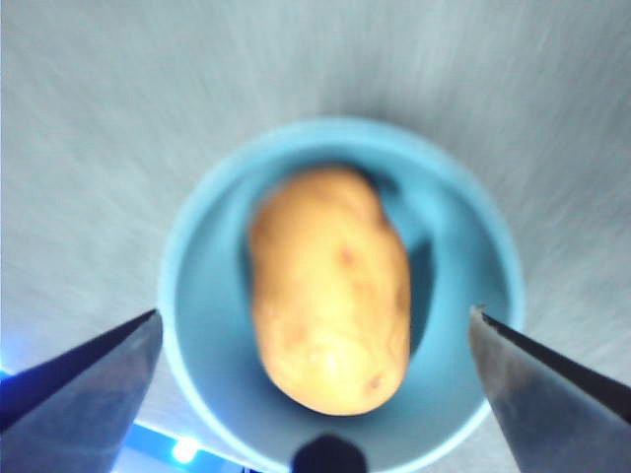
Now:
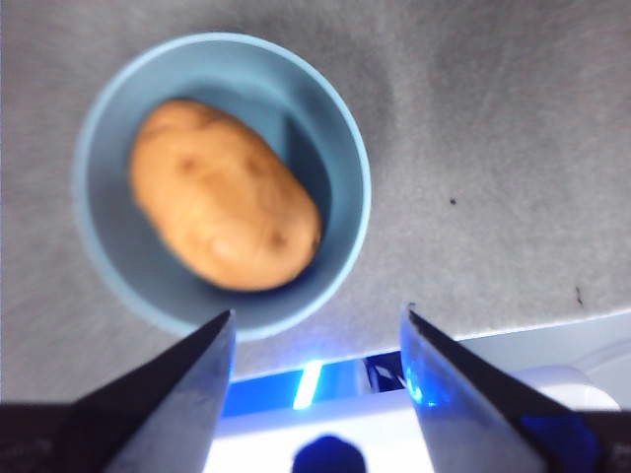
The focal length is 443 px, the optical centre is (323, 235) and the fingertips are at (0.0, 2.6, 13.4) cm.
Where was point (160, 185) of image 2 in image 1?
[305, 257]
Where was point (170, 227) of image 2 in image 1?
[281, 305]
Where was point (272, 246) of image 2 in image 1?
[370, 387]
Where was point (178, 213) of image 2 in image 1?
[307, 300]
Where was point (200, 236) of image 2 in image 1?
[311, 336]
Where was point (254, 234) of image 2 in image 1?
[366, 368]
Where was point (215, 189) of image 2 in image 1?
[360, 302]
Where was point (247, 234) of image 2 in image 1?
[361, 364]
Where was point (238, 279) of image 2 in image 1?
[308, 394]
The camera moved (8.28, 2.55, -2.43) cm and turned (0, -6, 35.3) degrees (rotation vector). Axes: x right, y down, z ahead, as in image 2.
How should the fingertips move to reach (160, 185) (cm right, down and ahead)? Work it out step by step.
Match in image 1: (305, 257)
Lens distortion: small
With the camera's turn undone = (305, 257) rotated by (0, 6, -35.3) degrees = (365, 250)
Parallax in x = 365 - 160 = 205 px
Pixels from centre = 365 - 323 = 42 px
Depth = (focal length * move right - pixels from centre * move ahead) / parallax = (443 * 8.28 - 42 * (-2.43)) / 205 = (3668.04 - (-102.06)) / 205 = 3770.1 / 205 = 18.4 cm
Right of the camera = (x - centre x) * depth / focal length = (160 - 323) * 18.4 / 443 = -6.8 cm
Down from the camera = (y - centre y) * depth / focal length = (185 - 235) * 18.4 / 443 = -2.1 cm
Offset = (right, down, depth) - fingertips = (-6.8, -2.1, 18.4) - (0.0, 2.6, 13.4) = (-6.8, -4.7, 5.0) cm
Between the fingers? no
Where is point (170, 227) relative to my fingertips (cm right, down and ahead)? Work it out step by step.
Match in image 1: (281, 305)
Lens distortion: small
With the camera's turn undone = (281, 305) rotated by (0, 6, -35.3) degrees = (373, 303)
Parallax in x = 373 - 170 = 203 px
Pixels from centre = 373 - 323 = 50 px
Depth = (focal length * move right - pixels from centre * move ahead) / parallax = (443 * 8.28 - 50 * (-2.43)) / 203 = (3668.04 - (-121.5)) / 203 = 3789.54 / 203 = 18.7 cm
Right of the camera = (x - centre x) * depth / focal length = (170 - 323) * 18.7 / 443 = -6.5 cm
Down from the camera = (y - centre y) * depth / focal length = (227 - 235) * 18.7 / 443 = -0.3 cm
Offset = (right, down, depth) - fingertips = (-6.5, -0.3, 18.7) - (0.0, 2.6, 13.4) = (-6.5, -2.9, 5.3) cm
Between the fingers? no
